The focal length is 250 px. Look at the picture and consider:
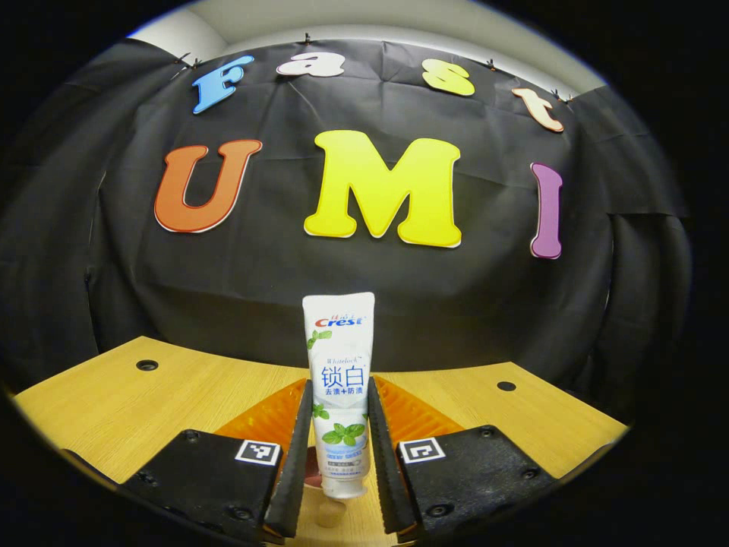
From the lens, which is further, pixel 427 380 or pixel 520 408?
pixel 427 380

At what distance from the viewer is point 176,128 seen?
42.5cm

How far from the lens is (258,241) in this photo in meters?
0.46

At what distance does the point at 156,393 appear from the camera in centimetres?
24.2

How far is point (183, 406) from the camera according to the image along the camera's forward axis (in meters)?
0.24

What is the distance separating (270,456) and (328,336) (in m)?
0.08

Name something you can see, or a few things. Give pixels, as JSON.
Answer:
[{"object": "worktop", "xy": [108, 410]}]

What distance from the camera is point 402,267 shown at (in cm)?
50.0

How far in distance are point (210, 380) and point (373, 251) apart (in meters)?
0.43

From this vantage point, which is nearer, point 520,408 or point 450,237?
point 520,408

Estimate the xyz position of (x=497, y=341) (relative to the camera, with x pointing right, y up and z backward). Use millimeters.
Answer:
(348, -194, -541)

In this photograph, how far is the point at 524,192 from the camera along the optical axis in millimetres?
520

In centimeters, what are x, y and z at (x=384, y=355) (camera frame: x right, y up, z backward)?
(4.7, -20.5, -50.6)

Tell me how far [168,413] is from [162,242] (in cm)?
43.5

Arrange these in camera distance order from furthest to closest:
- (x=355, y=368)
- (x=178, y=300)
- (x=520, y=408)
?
(x=178, y=300) > (x=520, y=408) > (x=355, y=368)

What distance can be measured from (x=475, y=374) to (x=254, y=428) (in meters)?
0.56

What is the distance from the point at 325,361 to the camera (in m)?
0.12

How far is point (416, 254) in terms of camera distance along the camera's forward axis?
1.652 feet
